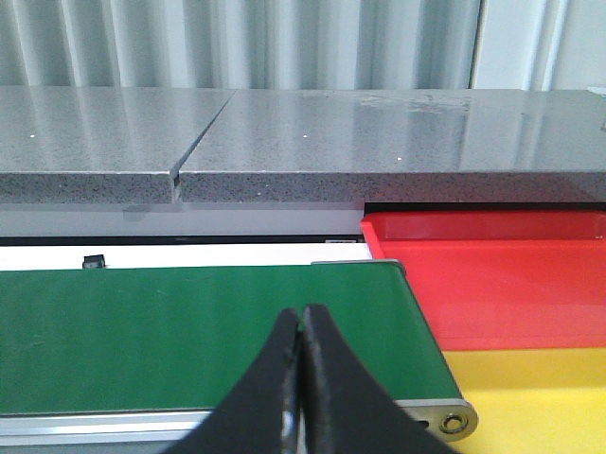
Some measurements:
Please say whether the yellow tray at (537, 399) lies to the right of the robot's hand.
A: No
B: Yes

B

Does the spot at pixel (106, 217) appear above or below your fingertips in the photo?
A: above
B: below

A

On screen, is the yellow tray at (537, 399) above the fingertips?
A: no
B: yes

A

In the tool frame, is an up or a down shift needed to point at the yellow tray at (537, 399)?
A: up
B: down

B

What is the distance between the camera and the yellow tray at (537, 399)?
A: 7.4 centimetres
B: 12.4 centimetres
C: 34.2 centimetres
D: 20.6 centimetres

C

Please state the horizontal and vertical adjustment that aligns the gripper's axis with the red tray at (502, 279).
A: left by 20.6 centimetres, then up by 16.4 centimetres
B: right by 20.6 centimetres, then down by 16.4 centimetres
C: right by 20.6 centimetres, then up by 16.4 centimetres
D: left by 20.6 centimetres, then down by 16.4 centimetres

B

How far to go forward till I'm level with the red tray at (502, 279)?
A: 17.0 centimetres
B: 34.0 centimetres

B

